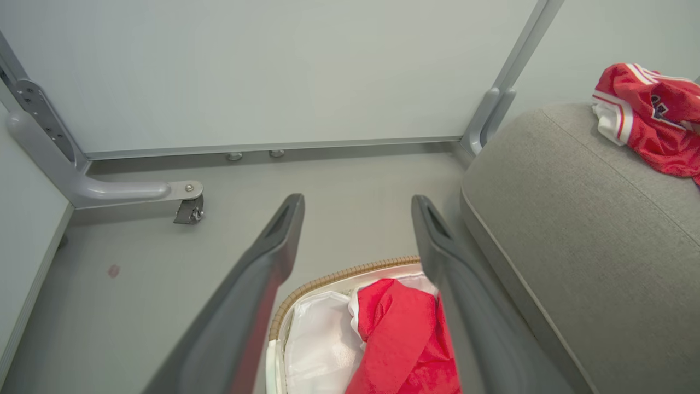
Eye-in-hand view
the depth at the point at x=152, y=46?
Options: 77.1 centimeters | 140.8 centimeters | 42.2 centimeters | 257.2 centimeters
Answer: 42.2 centimeters
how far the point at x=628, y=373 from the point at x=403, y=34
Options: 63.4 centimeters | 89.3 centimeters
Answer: 63.4 centimeters
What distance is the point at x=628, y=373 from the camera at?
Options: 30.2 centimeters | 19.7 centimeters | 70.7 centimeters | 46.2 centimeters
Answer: 30.2 centimeters
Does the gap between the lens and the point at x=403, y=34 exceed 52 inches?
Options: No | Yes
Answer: No
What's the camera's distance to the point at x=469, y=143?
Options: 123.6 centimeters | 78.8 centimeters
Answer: 78.8 centimeters
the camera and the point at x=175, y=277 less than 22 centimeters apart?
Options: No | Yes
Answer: No
